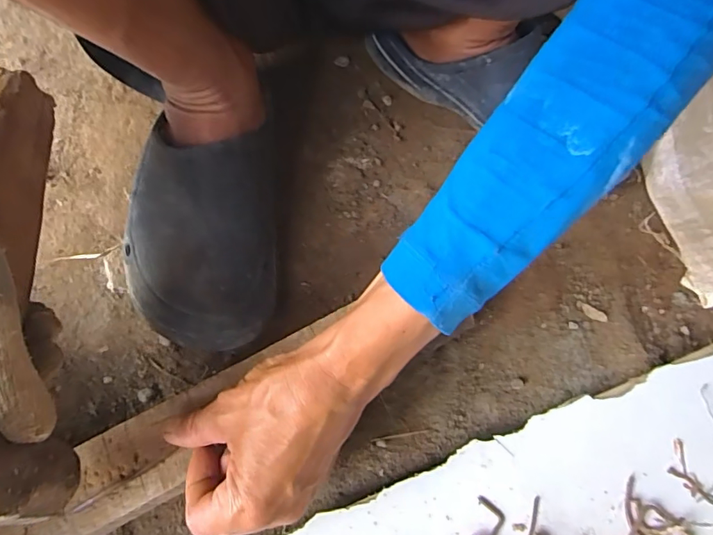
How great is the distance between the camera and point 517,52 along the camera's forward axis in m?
0.40

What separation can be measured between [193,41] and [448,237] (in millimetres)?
204

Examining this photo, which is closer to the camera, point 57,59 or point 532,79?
point 532,79

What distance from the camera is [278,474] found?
244 mm

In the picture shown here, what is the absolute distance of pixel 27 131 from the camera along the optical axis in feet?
1.04

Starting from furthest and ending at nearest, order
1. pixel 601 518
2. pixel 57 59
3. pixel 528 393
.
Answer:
pixel 57 59
pixel 528 393
pixel 601 518

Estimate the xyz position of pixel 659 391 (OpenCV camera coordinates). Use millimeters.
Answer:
(213, 88, 335)

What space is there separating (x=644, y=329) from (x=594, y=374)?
5.9 centimetres

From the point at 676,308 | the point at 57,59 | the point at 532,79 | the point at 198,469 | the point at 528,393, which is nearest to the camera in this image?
the point at 532,79

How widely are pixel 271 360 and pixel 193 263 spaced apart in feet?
0.38

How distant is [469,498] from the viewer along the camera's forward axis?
0.31 m

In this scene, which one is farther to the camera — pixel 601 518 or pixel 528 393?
pixel 528 393

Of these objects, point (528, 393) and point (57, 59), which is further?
point (57, 59)

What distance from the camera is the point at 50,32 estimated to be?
49.1 centimetres

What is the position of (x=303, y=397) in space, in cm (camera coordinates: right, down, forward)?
(-2.8, 6.8, 24.6)

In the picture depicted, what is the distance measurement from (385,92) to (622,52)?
0.30 metres

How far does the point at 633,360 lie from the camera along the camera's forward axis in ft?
1.18

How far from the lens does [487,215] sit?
8.98 inches

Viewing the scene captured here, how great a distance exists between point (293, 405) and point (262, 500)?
5.1cm

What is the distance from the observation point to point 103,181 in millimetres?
418

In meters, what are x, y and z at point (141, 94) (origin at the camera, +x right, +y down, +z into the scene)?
(-0.207, -0.166, 0.460)

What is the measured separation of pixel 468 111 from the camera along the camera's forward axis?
43.7cm

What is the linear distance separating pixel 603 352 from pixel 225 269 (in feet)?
0.95
